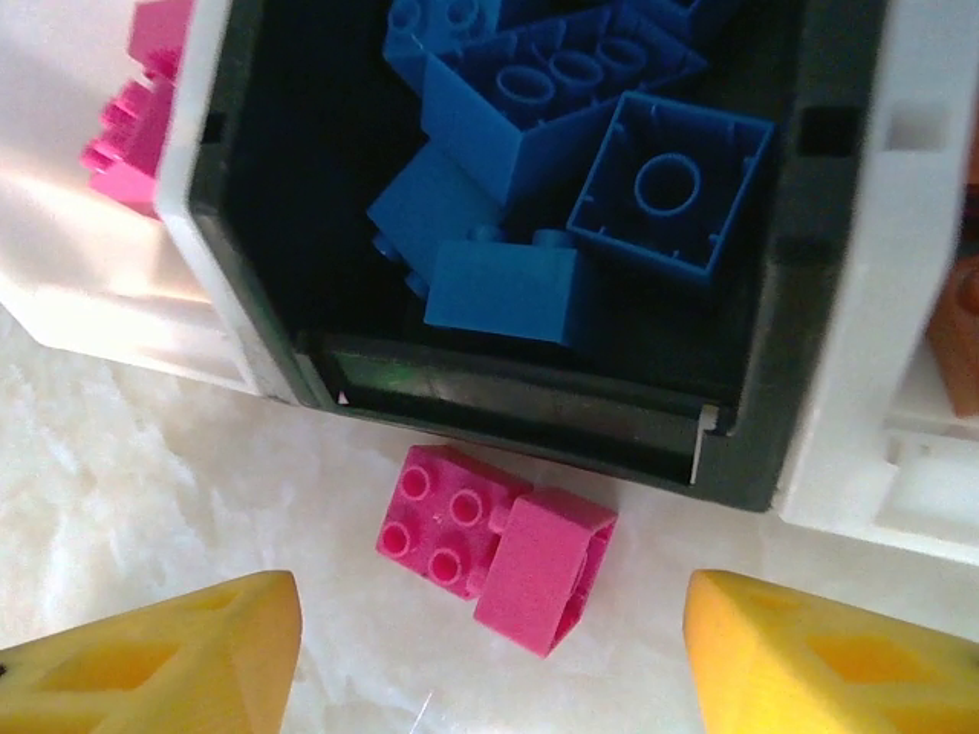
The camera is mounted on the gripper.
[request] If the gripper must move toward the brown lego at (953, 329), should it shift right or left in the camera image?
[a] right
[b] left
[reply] a
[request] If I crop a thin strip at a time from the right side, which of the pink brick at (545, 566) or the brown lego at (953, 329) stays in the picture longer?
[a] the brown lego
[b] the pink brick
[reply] b
